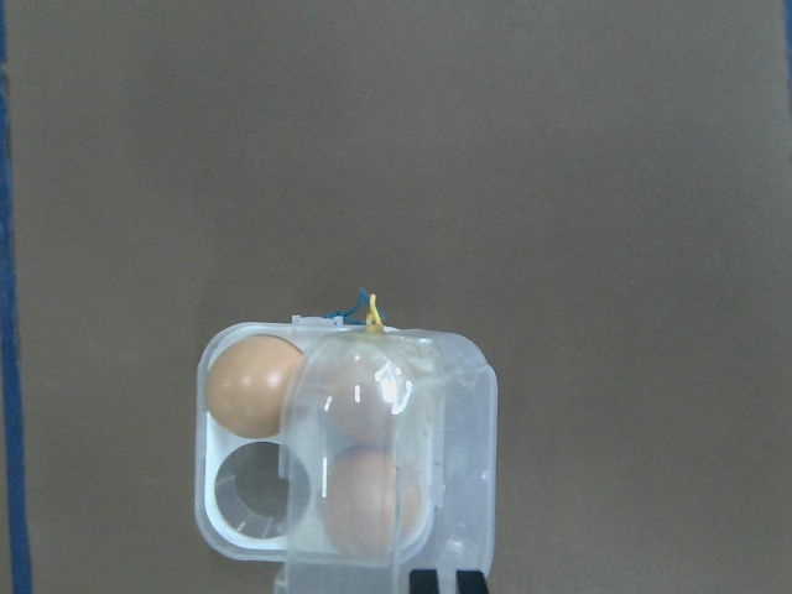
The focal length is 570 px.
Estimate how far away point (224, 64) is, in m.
0.288
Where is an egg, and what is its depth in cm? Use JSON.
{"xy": [251, 374], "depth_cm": 23.3}
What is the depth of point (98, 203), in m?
0.291
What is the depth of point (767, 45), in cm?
27.4
